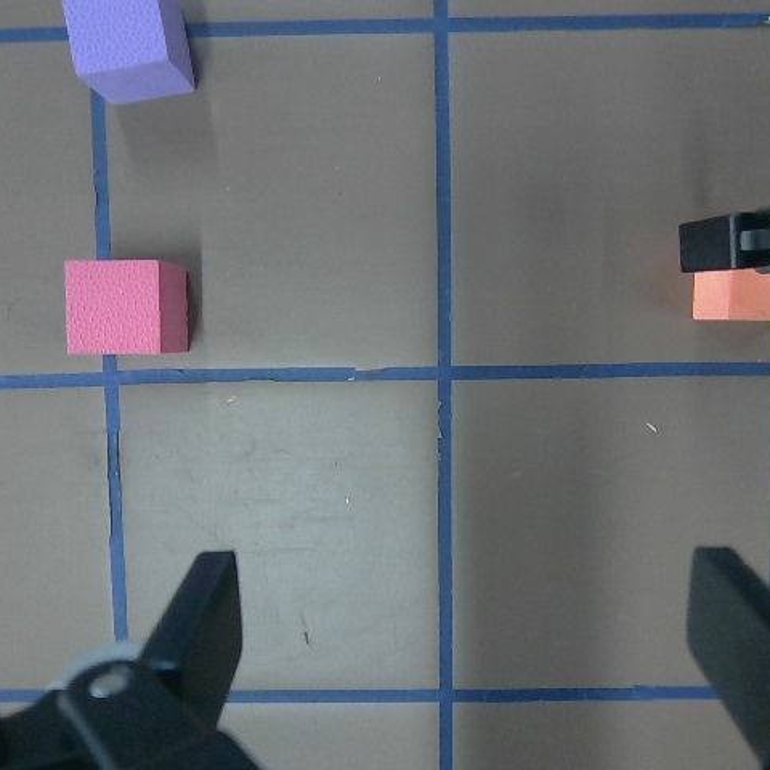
If x increases rightward in the image, is the image x of the pinkish-red block at pixel <124, 303> minus the image x of the orange block at pixel <729, 295> positive or negative?

Negative.

If the arm must grab whichever item is horizontally nearer the right edge of the image, which does it take, the purple block at pixel <130, 48> or the orange block at pixel <729, 295>?

The orange block.

